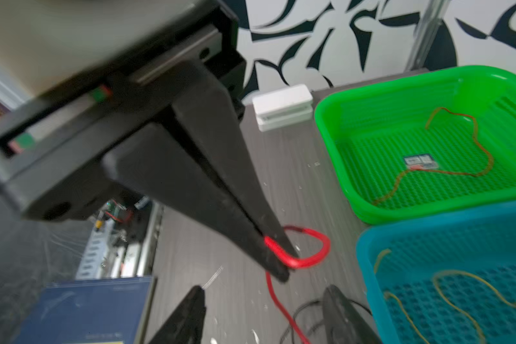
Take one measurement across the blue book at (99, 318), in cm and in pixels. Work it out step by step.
Actual size ≈ 19.5 cm
Edge pixels: (27, 318), (146, 318)
Apparent size = 146 - 27 = 119 px
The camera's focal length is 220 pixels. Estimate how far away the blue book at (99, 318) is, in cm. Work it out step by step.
Depth = focal length * actual size / apparent size = 220 * 19.5 / 119 = 36.1 cm
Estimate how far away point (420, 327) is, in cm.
28.1
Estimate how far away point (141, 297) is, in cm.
34.3
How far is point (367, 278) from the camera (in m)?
0.235
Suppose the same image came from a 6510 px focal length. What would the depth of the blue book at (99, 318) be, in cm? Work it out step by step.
Depth = focal length * actual size / apparent size = 6510 * 19.5 / 119 = 1066.8 cm
